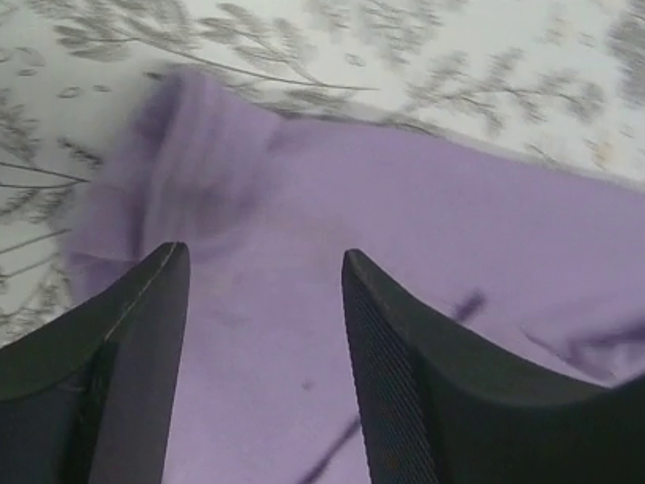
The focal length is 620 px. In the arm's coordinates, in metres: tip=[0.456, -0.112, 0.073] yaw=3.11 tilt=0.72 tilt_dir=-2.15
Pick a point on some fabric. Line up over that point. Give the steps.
Fabric: at (603, 282)
Where the gripper would land: (194, 200)
Error right in the image: about 0.192 m
Error up in the image: about -0.062 m
Image right, in the arm's axes = (cos(yaw), sin(yaw)) = (cos(3.11), sin(3.11)) = (-1.000, 0.032)
Image up, in the arm's axes = (-sin(yaw), cos(yaw)) = (-0.032, -1.000)
Move = error right * image right + error up * image up = 0.192 * (-1.000, 0.032) + (-0.062) * (-0.032, -1.000) = (-0.190, 0.068) m
Target = tip + move = (0.456, -0.112) + (-0.190, 0.068) = (0.266, -0.044) m
Length of the move = sqrt((-0.190)^2 + 0.068^2) = 0.202 m
Lined up to begin with (within 0.02 m)? 0.202 >= 0.02, so no
